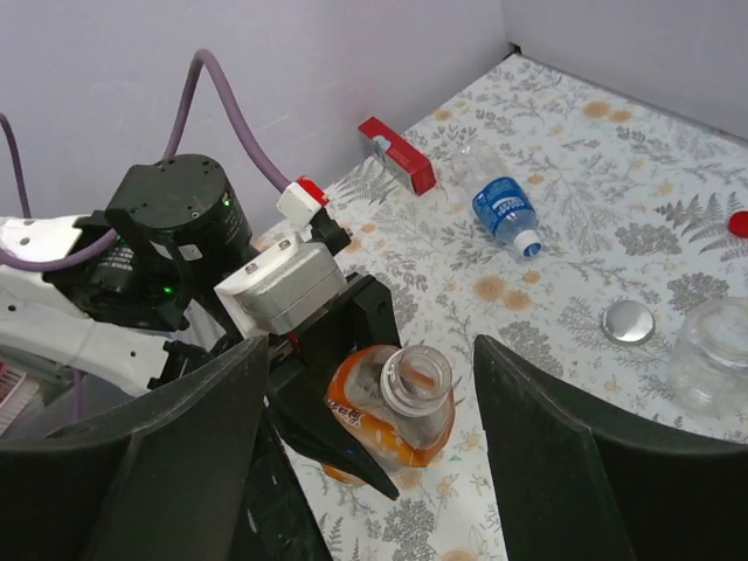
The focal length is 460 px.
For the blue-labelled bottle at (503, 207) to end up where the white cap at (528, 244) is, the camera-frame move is 2.5 centimetres right, 5.0 centimetres down and 2.4 centimetres back.
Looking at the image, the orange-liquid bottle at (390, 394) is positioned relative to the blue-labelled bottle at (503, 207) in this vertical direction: down.
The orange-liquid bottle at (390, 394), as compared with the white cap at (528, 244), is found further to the left in the image.
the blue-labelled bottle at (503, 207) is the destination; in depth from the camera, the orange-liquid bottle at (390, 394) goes farther
